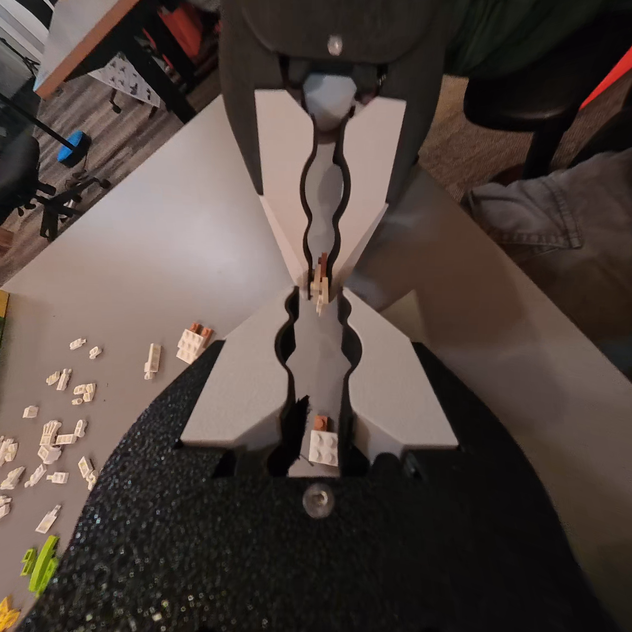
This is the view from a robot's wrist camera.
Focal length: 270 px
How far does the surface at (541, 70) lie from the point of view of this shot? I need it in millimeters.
About 166 millimeters.
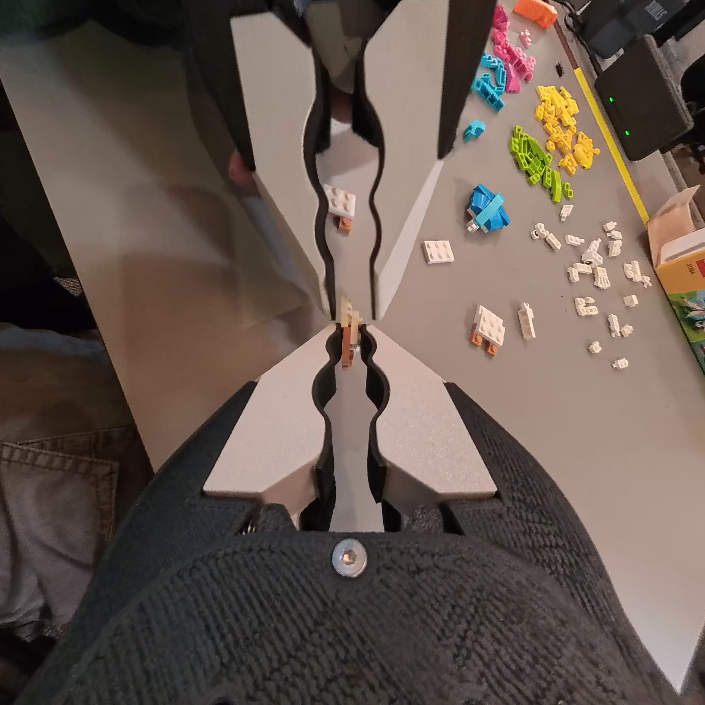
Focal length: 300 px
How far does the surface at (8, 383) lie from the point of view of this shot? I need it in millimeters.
About 185 millimeters.
